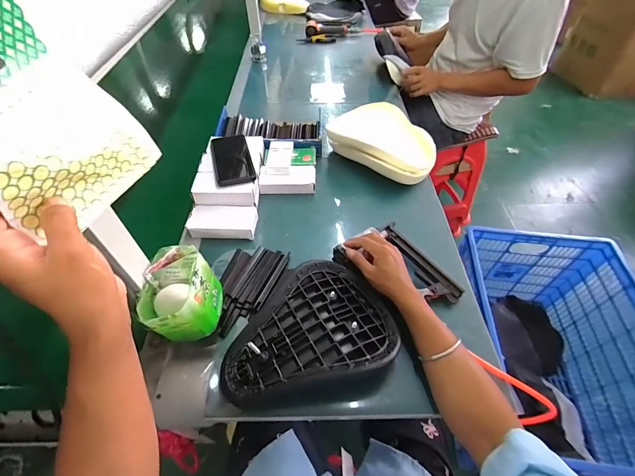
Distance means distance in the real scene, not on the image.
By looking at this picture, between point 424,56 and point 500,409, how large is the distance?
119.3cm

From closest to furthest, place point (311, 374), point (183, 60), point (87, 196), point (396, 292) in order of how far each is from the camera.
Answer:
point (87, 196)
point (311, 374)
point (396, 292)
point (183, 60)

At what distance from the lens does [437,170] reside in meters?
1.28

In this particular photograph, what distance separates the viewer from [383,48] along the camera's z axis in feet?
3.30

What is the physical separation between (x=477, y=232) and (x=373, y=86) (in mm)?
660

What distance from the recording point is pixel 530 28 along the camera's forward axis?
33.06 inches

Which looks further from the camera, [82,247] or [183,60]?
[183,60]

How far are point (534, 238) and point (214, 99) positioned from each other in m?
1.62

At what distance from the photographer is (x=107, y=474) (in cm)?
25.7

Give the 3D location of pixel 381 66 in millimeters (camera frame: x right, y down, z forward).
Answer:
(225, -599, 1093)

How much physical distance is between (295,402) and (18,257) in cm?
34.7

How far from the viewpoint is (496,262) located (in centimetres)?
118.3

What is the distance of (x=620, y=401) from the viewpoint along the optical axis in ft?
3.29

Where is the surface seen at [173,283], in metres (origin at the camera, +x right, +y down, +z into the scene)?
(-0.199, 0.062, 0.431)

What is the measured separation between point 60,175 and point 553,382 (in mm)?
1585

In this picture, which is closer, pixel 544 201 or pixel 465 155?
pixel 465 155

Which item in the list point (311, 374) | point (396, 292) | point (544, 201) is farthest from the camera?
point (544, 201)

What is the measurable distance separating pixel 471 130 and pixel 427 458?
42.01 inches

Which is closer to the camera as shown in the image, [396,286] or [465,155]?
[396,286]

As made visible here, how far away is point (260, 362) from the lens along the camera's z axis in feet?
1.40

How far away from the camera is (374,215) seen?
77.0 centimetres

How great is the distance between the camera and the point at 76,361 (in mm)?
240

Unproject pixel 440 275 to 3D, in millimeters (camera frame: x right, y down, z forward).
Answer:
(211, 65, 533)
